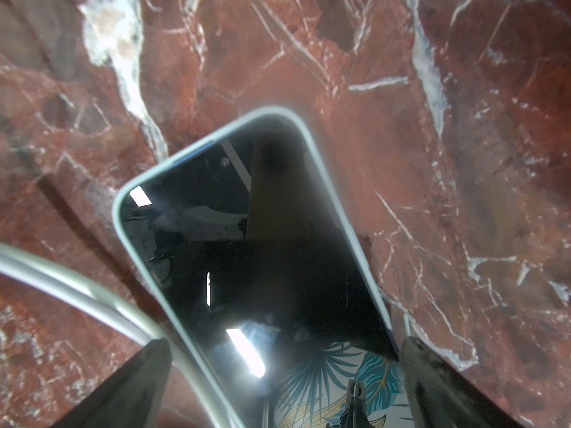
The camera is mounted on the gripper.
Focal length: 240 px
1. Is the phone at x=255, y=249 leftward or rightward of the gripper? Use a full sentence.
From the hand's current position, the phone at x=255, y=249 is to the left.
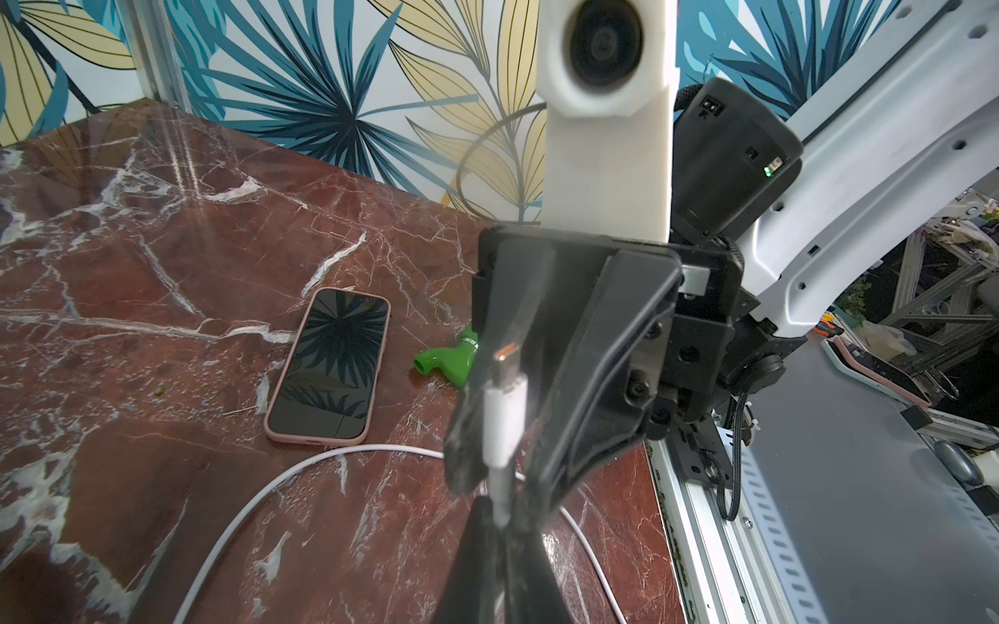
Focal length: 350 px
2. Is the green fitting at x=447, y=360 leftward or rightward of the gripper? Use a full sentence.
From the hand's current position, the green fitting at x=447, y=360 is to the left.
